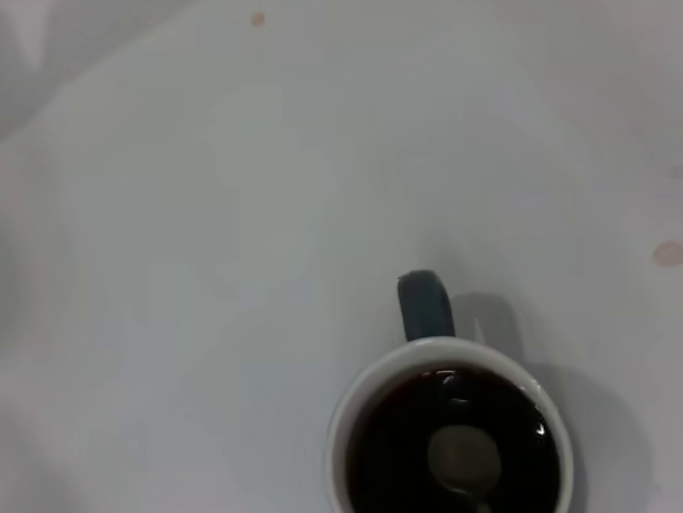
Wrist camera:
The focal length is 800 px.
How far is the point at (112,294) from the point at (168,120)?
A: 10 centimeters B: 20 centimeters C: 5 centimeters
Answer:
A
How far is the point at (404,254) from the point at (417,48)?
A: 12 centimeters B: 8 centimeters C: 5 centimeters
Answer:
A
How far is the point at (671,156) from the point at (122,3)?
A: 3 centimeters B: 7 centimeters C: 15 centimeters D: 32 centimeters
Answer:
D
